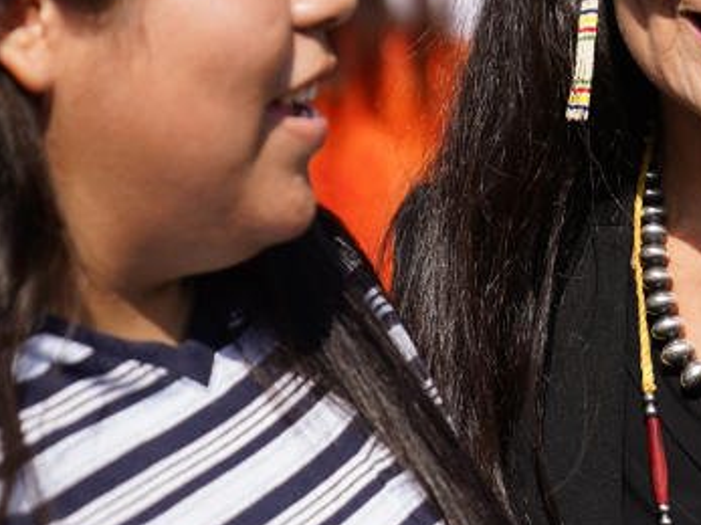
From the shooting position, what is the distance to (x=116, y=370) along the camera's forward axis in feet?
5.70

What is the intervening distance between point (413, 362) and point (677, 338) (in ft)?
0.99

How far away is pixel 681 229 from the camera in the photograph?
2.23m

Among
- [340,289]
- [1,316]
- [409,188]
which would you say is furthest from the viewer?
[409,188]

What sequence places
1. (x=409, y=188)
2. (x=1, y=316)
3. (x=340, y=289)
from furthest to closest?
(x=409, y=188) → (x=340, y=289) → (x=1, y=316)

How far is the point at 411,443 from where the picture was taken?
6.26 ft

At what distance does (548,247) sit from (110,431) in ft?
2.20

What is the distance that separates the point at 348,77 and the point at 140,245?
5.06ft

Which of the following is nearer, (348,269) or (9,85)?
(9,85)

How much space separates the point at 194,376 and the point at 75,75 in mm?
286

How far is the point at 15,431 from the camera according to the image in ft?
5.26

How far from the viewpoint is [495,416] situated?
2116 mm

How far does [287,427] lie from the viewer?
1.82 m

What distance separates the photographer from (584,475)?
2.07 m

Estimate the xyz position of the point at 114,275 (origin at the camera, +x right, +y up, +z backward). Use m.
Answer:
(-0.20, -0.01, -1.77)

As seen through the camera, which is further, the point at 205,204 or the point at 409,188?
the point at 409,188

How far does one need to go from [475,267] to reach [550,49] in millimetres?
260

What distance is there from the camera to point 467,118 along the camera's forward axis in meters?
2.29

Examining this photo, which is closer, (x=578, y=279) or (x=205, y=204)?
(x=205, y=204)

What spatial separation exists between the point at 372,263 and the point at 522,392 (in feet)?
0.96

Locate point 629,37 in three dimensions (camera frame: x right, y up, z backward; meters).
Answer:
(0.29, 0.23, -2.12)

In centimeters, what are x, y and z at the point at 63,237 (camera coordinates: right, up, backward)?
(-23, 2, -173)

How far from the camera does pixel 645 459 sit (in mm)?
2100
